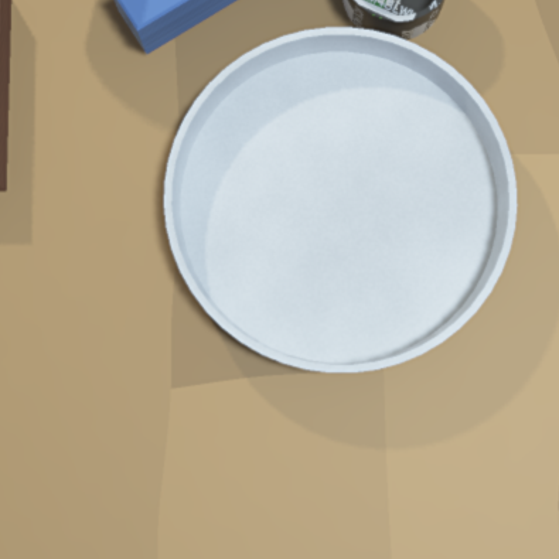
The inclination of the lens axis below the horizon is 82°.
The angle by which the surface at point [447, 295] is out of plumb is 90°.
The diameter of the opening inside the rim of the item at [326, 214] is 9.9 centimeters.
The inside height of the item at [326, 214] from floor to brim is 1.2 centimeters.
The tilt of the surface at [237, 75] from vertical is 8°.
